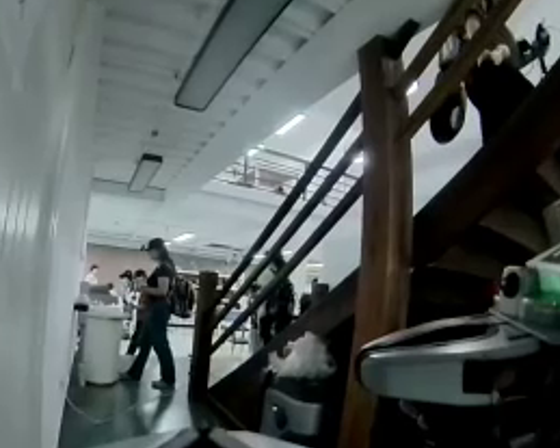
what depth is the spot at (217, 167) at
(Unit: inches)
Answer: The spot at (217, 167) sits about 135.5 inches away.
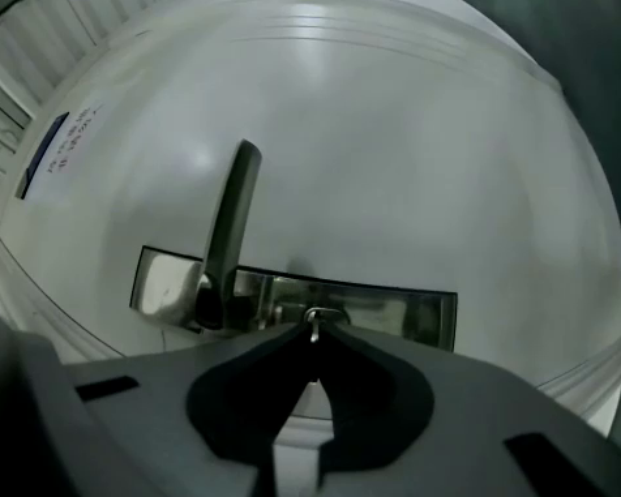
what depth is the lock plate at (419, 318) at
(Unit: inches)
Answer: The lock plate at (419, 318) sits about 6.5 inches away.
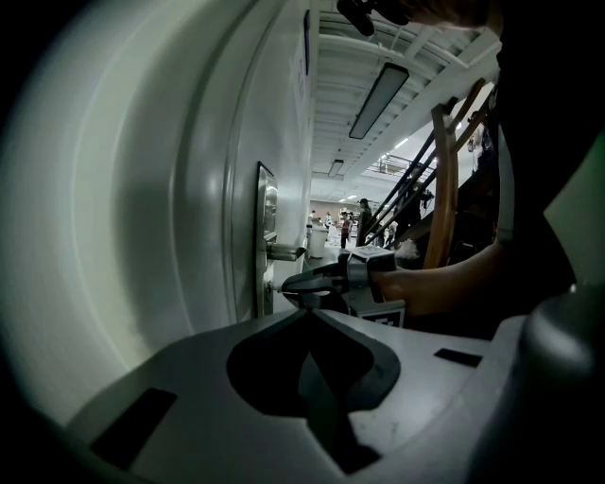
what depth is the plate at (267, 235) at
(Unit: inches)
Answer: The plate at (267, 235) sits about 8.2 inches away.
